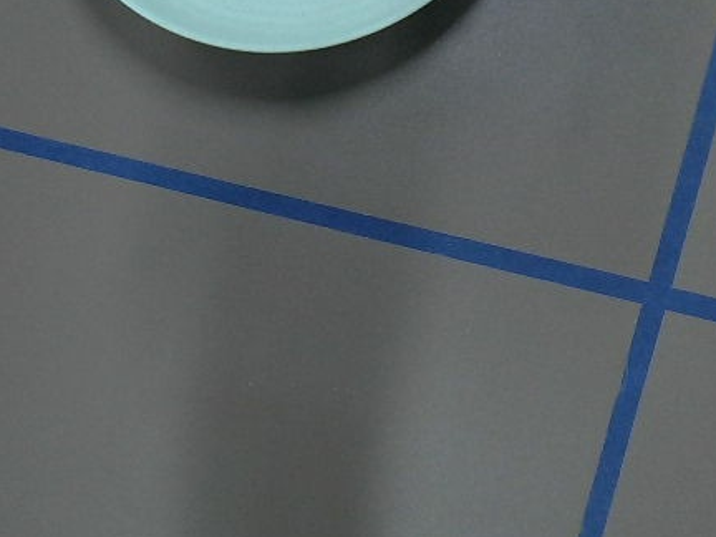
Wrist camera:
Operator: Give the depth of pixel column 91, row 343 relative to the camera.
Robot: about 36.7 centimeters
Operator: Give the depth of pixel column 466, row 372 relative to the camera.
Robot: about 35.4 centimeters
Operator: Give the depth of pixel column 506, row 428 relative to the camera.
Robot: about 35.3 centimeters
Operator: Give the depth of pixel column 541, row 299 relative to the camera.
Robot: about 35.2 centimeters
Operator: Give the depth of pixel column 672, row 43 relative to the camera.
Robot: about 34.6 centimeters
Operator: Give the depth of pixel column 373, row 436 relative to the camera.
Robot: about 35.8 centimeters
